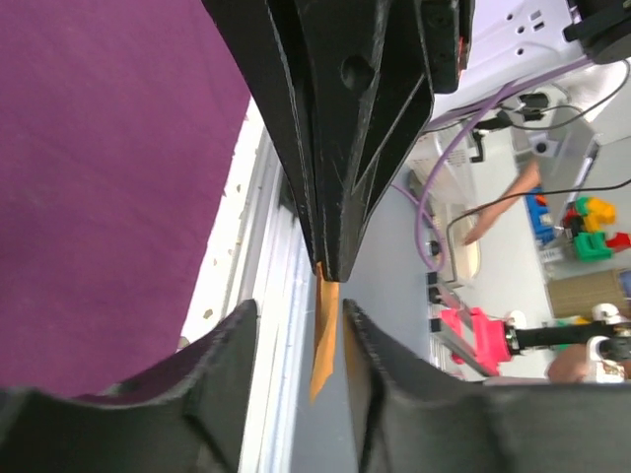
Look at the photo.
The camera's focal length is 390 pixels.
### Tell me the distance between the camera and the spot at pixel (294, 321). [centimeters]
approximately 44.9 centimetres

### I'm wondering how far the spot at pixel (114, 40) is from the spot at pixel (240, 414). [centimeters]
approximately 35.6 centimetres

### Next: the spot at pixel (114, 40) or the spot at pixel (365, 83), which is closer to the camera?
the spot at pixel (365, 83)

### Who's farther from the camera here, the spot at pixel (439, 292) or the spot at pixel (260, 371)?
the spot at pixel (439, 292)

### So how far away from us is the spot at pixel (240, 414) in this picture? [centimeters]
approximately 10.8 centimetres

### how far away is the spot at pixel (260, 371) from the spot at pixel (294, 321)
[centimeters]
approximately 7.8 centimetres

